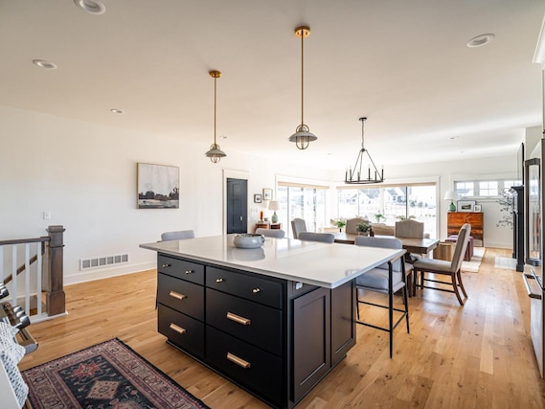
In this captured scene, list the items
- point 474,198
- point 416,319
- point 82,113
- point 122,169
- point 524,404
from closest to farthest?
1. point 524,404
2. point 416,319
3. point 82,113
4. point 122,169
5. point 474,198

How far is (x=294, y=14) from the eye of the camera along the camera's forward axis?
1920 millimetres

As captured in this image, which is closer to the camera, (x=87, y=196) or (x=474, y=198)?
(x=87, y=196)

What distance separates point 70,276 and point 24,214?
107 cm

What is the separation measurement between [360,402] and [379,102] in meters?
3.14

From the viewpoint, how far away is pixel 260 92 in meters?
3.23

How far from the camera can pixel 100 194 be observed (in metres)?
4.47

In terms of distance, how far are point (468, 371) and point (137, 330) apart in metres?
2.81

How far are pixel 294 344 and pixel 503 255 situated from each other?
7.37m

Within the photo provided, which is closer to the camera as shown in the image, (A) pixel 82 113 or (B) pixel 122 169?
(A) pixel 82 113

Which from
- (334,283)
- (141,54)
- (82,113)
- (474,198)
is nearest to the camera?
(334,283)

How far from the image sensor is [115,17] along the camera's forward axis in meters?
1.91

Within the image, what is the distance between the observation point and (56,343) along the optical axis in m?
2.49

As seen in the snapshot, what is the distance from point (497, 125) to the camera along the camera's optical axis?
4.79 m

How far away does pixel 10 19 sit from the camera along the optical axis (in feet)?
6.22

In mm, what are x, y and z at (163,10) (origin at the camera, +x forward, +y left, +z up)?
(1847, 705, 1250)

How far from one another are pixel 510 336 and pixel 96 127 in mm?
5724

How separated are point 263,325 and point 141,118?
3.60 metres

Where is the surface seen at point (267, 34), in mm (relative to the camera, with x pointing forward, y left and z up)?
(2125, 39, 1241)

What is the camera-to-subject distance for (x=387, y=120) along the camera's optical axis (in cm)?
438

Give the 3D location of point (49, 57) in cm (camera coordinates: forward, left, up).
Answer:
(238, 189, 124)

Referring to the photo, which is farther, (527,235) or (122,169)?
(122,169)

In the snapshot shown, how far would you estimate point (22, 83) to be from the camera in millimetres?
2895
